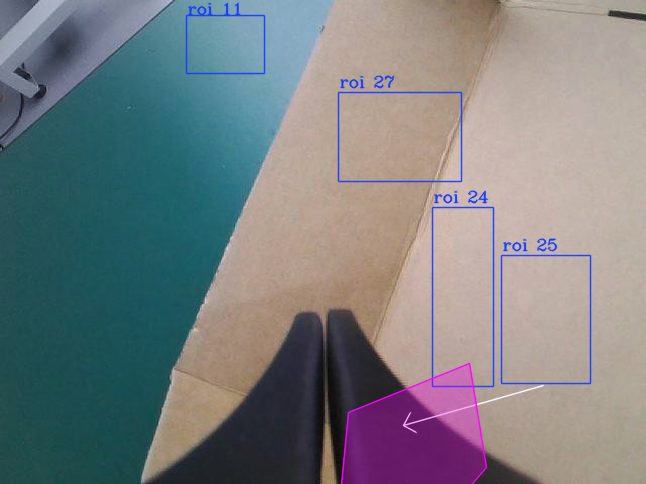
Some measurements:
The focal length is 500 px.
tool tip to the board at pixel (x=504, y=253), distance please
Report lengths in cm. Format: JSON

{"value_cm": 18.4}

